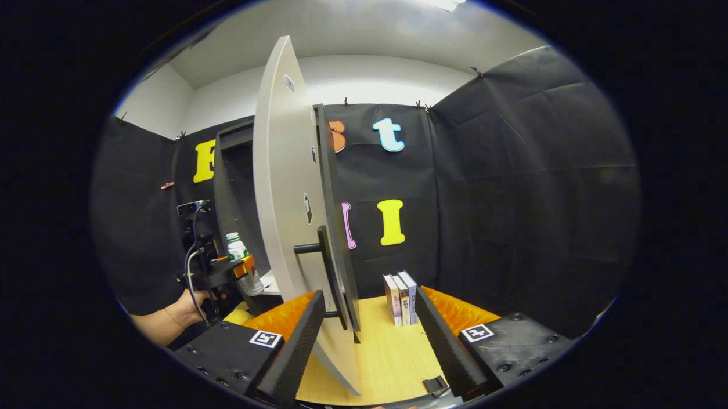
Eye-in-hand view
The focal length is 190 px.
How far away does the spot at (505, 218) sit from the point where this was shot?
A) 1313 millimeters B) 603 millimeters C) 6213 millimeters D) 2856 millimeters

B

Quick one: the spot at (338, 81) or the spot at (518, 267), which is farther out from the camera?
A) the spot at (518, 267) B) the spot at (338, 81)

B

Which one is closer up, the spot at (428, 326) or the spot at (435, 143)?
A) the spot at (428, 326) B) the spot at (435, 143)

A

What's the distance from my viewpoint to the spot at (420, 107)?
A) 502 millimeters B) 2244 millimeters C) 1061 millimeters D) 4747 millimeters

C

